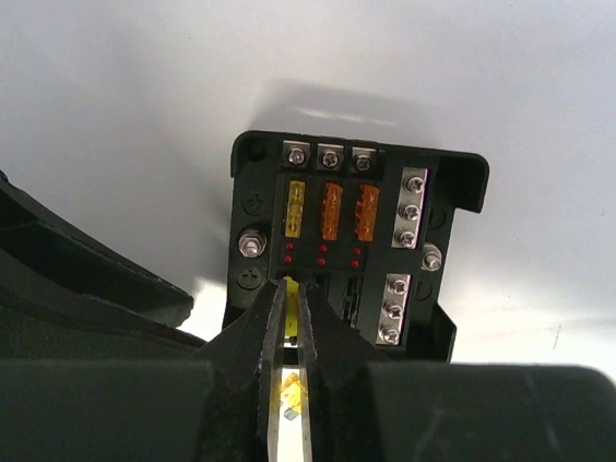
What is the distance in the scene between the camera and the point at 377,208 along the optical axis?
15.2 centimetres

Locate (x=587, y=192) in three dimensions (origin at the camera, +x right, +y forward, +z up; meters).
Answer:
(0.122, 0.188, 0.017)

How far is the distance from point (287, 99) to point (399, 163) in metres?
0.05

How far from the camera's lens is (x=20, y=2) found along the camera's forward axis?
15.0cm

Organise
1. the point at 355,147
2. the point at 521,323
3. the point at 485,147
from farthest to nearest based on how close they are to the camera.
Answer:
the point at 521,323
the point at 485,147
the point at 355,147

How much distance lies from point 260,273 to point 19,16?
0.13 metres

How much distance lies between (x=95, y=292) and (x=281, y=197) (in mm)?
72

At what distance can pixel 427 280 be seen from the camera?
0.17 meters

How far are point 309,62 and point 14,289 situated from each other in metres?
0.13

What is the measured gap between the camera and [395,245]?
158mm

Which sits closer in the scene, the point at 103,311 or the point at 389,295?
the point at 103,311

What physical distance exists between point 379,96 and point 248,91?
5.1 cm

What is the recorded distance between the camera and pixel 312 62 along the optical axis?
0.17 m

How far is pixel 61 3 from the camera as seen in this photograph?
152 millimetres

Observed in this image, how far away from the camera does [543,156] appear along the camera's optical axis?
18.2 centimetres

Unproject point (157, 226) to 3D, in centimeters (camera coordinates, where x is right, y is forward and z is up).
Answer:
(-6.1, 17.4, 0.2)

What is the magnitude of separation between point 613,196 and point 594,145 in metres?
0.03

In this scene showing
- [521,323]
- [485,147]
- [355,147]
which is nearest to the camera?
[355,147]

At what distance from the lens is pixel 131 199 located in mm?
170

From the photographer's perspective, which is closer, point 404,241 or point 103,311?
point 103,311

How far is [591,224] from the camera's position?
7.56 inches

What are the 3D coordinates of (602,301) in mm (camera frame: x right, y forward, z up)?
(139, 203, -34)

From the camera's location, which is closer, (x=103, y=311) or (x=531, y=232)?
(x=103, y=311)
